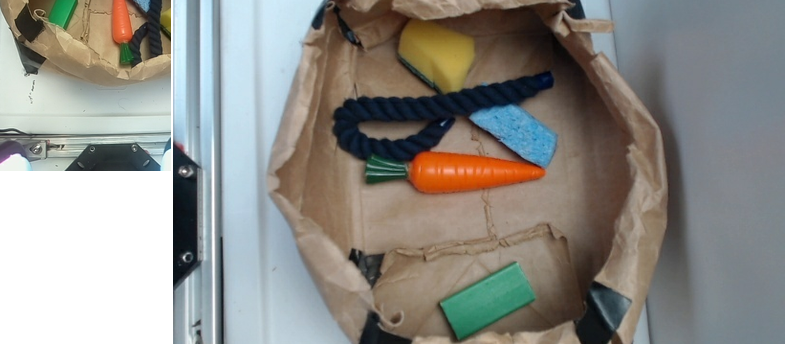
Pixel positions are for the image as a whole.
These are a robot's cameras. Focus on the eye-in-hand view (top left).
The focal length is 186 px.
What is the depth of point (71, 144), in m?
0.282
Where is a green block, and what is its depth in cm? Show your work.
Pixel: (63, 9)
Edges: (52, 5), (72, 14)
Apparent span = √((72 - 52)² + (14 - 5)²) = 22 px
Actual span ≈ 3.3 cm
Distance = focal length × actual span / apparent span = 186 × 3.3 / 22 = 27.9 cm
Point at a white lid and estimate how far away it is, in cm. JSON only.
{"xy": [115, 102], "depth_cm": 28.5}
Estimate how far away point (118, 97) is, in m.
0.286
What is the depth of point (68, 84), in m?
0.289
